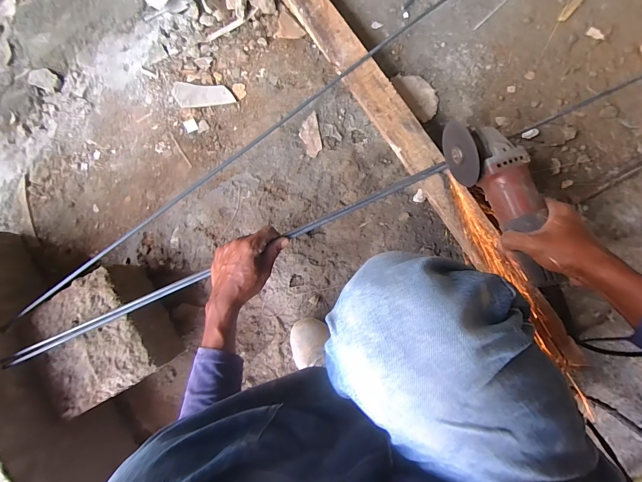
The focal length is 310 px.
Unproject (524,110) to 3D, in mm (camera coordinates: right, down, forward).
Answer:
(398, -256, 609)

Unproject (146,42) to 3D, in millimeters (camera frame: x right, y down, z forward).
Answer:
(-352, -400, 611)

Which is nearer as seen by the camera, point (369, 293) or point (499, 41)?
point (369, 293)

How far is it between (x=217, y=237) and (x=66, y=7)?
1.812 feet

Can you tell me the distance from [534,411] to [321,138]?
0.53m

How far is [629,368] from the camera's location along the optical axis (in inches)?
20.66

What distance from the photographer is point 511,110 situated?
24.02 inches

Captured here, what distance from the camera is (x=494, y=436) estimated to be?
0.20 meters

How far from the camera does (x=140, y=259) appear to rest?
62.7 cm

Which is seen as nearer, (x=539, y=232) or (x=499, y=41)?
(x=539, y=232)

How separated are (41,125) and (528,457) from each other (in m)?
0.92

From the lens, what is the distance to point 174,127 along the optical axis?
0.62 meters

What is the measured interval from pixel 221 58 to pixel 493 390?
69.0 cm

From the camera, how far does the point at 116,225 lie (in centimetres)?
62.8

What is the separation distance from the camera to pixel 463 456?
0.20m

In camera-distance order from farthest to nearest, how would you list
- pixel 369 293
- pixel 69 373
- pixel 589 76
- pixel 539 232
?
pixel 589 76
pixel 69 373
pixel 539 232
pixel 369 293

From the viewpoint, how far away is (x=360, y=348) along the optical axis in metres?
0.19

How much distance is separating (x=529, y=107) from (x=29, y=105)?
1007 millimetres

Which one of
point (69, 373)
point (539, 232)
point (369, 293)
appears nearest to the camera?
point (369, 293)

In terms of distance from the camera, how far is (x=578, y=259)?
1.240ft

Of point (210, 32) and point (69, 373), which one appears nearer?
point (69, 373)

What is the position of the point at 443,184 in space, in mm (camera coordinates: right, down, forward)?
(211, -98, 536)

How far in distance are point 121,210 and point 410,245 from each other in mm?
592
